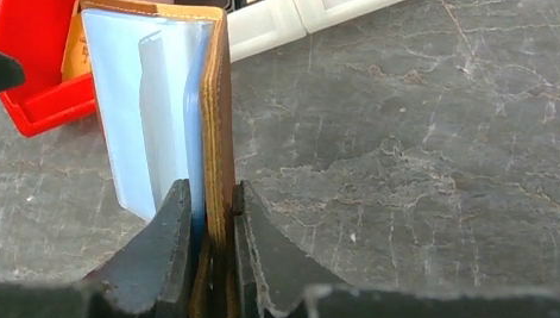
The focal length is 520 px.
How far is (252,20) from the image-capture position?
30.9 centimetres

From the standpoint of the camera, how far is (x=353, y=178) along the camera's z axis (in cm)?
28.9

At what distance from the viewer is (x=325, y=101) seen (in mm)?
315

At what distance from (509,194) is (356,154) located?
0.08 m

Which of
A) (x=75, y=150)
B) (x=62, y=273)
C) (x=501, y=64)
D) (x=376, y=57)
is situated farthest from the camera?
(x=75, y=150)

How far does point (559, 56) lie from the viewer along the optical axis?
268 mm

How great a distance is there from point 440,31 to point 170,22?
0.607 ft

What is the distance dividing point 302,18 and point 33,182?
25.8 cm

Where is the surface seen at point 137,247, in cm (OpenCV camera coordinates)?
(-2.7, 1.6, 9.4)

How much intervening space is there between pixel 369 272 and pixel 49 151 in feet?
0.93

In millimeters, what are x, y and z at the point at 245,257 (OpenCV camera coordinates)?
(-6, 17, 92)

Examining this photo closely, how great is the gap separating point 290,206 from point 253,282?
0.715 feet

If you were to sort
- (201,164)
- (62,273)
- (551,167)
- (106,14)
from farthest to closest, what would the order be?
(62,273)
(551,167)
(106,14)
(201,164)

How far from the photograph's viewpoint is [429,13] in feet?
1.01

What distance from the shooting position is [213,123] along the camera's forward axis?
0.403 feet

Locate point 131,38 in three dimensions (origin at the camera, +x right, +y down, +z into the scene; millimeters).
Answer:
(-54, -44, 181)

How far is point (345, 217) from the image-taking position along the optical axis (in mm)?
282

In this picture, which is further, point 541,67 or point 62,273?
point 62,273

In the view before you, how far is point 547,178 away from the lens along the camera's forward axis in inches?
9.83

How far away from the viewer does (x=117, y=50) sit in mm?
185

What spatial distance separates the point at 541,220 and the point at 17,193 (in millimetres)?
372

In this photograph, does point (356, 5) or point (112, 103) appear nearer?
point (112, 103)

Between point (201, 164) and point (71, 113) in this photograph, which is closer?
point (201, 164)
